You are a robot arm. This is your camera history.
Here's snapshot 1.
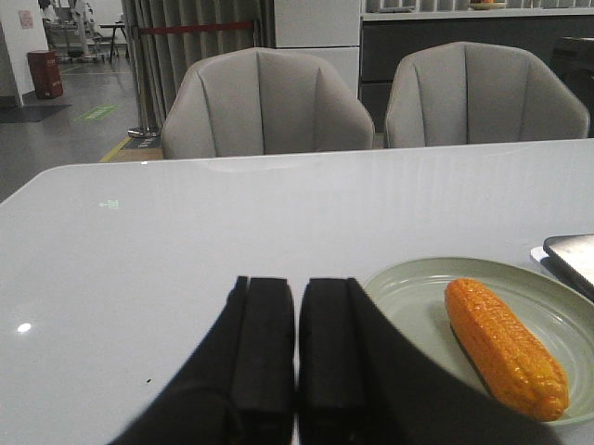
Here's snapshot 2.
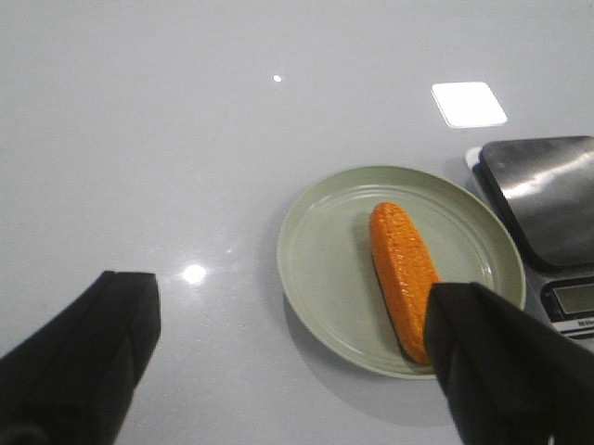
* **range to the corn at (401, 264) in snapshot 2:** 0.341m
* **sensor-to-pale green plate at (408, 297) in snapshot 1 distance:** 0.416m
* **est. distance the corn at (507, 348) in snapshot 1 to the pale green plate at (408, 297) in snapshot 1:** 0.116m
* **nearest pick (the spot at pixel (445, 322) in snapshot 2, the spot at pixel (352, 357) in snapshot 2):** The spot at pixel (445, 322) in snapshot 2
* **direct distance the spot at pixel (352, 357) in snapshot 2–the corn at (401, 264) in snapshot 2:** 0.077m
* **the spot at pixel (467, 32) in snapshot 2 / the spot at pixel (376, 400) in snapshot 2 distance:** 0.518m
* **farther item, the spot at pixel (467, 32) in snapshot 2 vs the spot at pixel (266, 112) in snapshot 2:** The spot at pixel (467, 32) in snapshot 2
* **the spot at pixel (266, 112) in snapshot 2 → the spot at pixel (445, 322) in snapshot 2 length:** 0.436m
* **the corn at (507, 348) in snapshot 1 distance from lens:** 0.307m
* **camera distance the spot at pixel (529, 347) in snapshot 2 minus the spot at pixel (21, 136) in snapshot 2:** -0.382m
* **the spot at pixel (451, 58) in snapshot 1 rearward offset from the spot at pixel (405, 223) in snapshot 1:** 0.579m
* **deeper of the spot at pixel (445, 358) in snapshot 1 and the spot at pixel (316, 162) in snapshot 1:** The spot at pixel (316, 162) in snapshot 1
